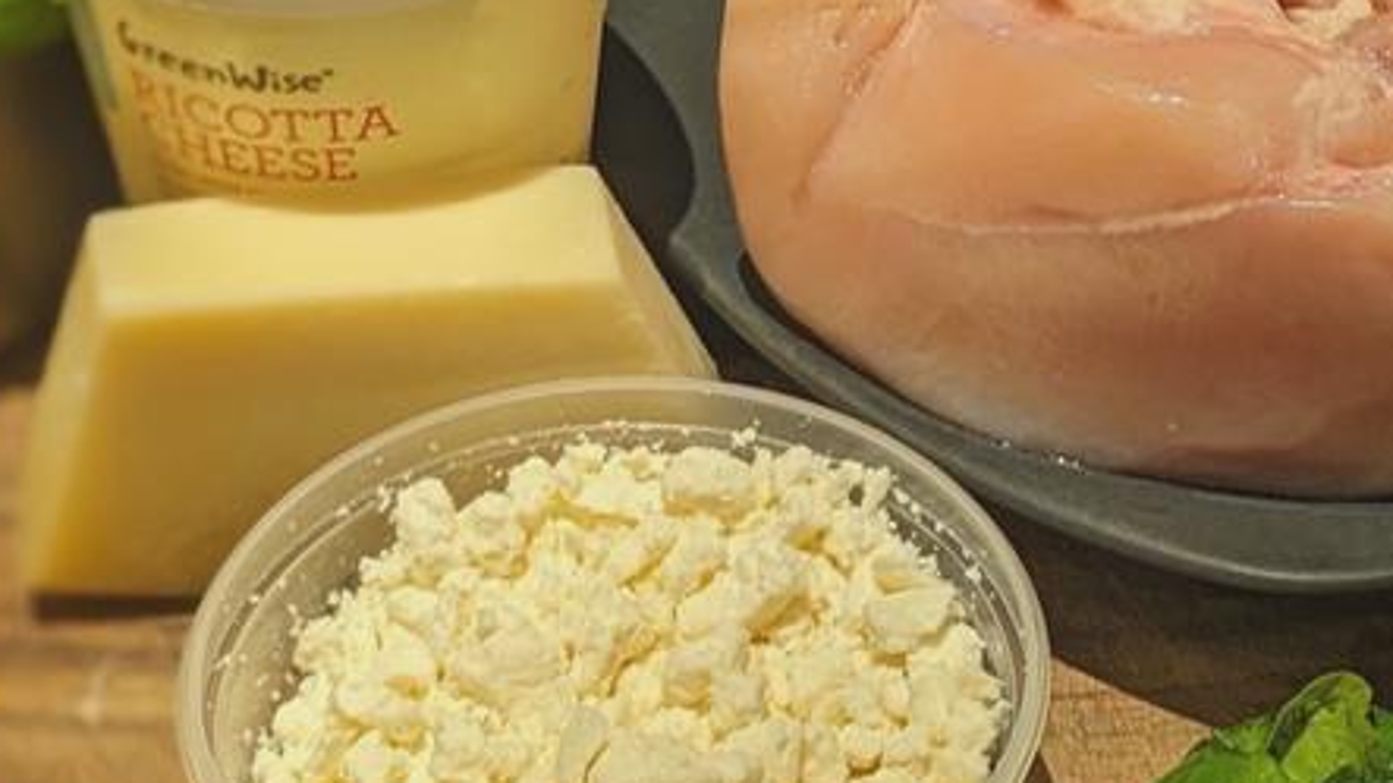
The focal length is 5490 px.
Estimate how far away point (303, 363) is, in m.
0.83
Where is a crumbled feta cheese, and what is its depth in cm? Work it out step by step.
Pixel: (633, 709)
Edges: (253, 765), (979, 652)
Size in pixels = √((979 - 253)² + (765 - 652)²) = 735 px
Real size ≈ 10.4 cm
Distance = focal length · real size / size in pixels = 5490 · 10.4 / 735 = 77.7 cm
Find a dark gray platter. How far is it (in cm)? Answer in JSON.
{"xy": [1174, 523], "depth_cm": 83.3}
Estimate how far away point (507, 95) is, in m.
0.84
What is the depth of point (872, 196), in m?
0.84
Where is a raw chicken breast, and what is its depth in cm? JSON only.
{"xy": [1165, 205], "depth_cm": 82.6}
